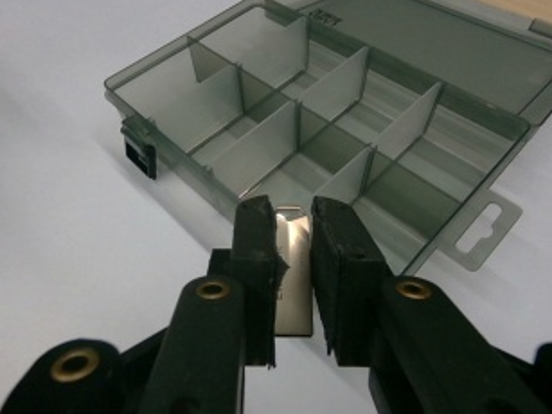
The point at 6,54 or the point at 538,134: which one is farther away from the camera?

The point at 6,54

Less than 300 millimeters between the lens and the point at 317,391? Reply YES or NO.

YES

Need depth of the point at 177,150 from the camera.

Around 195 millimeters

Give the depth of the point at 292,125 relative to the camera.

Around 219 millimeters

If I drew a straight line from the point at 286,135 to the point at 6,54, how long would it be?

Around 262 millimeters

